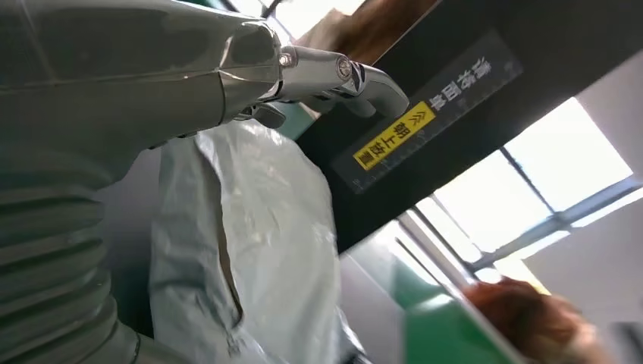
Estimate depth: point column 344, row 248. (in cm) 28.9
